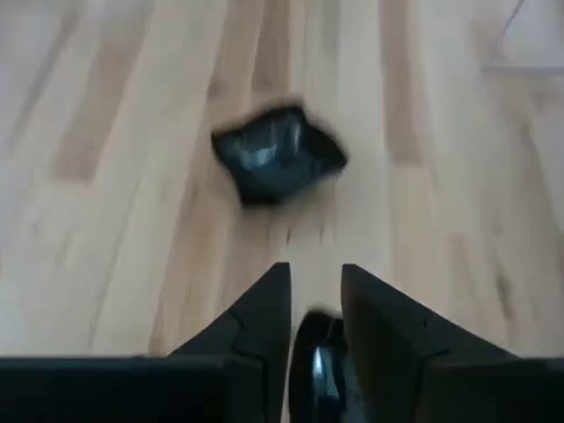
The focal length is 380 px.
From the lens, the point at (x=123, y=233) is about 318 millimetres away.
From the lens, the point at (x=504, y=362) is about 41 millimetres away.
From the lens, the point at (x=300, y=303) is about 285 millimetres away.
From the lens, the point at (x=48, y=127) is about 375 millimetres away.
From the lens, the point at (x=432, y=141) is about 348 millimetres away.
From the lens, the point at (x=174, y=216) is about 323 millimetres away.
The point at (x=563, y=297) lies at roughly 278 millimetres from the camera.
